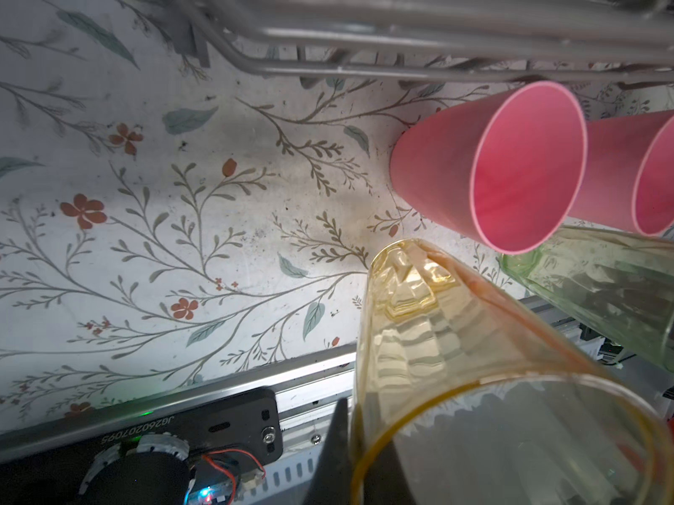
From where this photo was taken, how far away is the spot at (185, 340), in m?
0.214 meters

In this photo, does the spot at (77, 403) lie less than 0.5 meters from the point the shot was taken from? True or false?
true

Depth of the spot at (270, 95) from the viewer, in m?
0.185 meters

